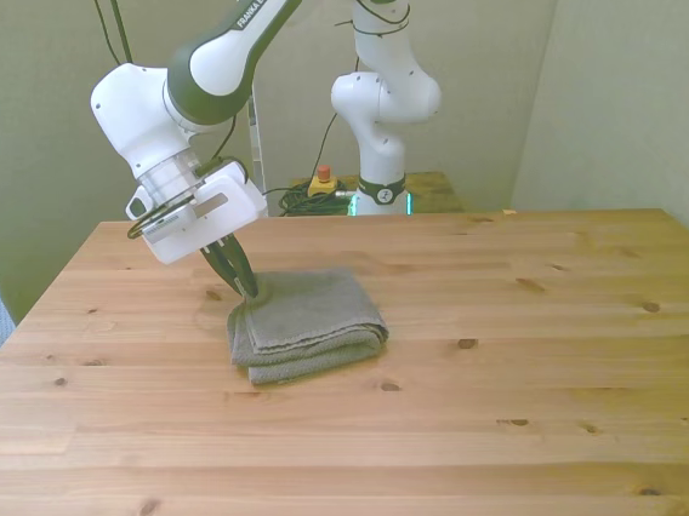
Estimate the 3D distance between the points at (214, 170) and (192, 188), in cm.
4.0
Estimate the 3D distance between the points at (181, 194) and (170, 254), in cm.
11.1
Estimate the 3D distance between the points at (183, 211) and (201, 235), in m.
0.042
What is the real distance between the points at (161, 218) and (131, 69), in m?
0.200
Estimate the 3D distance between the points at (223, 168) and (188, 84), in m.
0.116
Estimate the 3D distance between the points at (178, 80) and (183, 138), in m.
0.106
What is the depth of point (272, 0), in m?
0.610
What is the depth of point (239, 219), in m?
0.635
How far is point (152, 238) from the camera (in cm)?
70.1
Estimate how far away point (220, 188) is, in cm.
62.2
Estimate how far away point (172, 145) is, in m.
0.623
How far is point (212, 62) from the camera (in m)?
0.552
